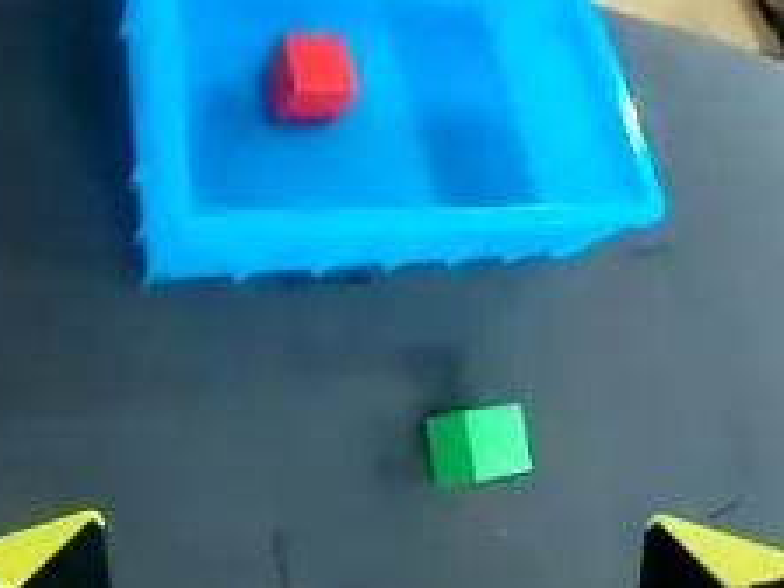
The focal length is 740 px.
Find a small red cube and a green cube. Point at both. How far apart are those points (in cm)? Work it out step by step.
Small red cube: at (313, 68), depth ≈ 29.9 cm
Green cube: at (474, 442), depth ≈ 28.1 cm
Gap in the image plane ≈ 16.4 cm
Depth gap = 29.9 - 28.1 = 1.8 cm
Total distance = sqrt(gap in the image plane^2 + depth gap^2) = sqrt(16.4^2 + 1.8^2) = 16.5 cm
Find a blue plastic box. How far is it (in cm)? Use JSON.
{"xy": [491, 134], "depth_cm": 37.8}
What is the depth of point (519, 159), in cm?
38.2
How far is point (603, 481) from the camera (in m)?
0.342
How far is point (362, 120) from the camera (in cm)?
34.1
